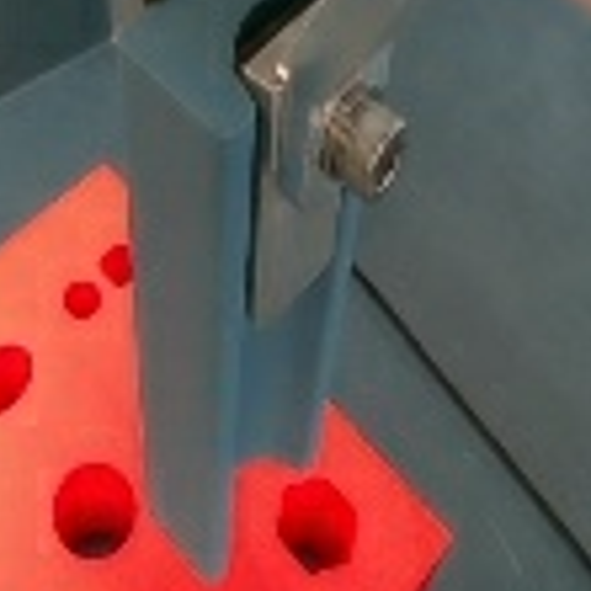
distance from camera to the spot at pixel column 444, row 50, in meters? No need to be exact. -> Close to 0.47 m.
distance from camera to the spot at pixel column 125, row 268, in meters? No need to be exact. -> Close to 0.42 m.
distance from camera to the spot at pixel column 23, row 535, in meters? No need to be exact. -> Close to 0.33 m.
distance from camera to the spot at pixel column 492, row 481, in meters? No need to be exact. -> Close to 0.44 m.
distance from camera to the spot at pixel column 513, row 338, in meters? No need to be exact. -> Close to 0.45 m.
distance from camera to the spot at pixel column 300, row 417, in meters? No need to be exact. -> Close to 0.19 m.
